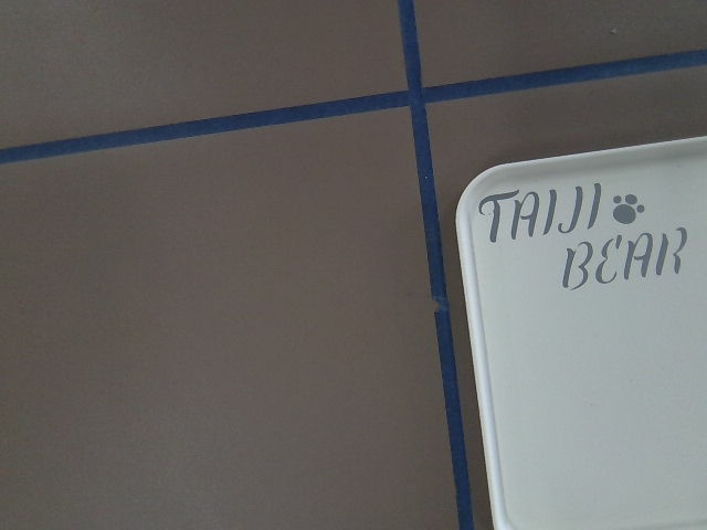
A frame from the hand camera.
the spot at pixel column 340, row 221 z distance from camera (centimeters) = 34.2
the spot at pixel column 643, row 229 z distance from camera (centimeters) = 33.0
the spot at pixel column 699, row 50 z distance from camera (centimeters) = 32.1
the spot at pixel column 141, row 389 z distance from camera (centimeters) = 35.7
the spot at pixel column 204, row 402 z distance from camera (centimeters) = 35.6
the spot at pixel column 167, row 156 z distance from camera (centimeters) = 34.3
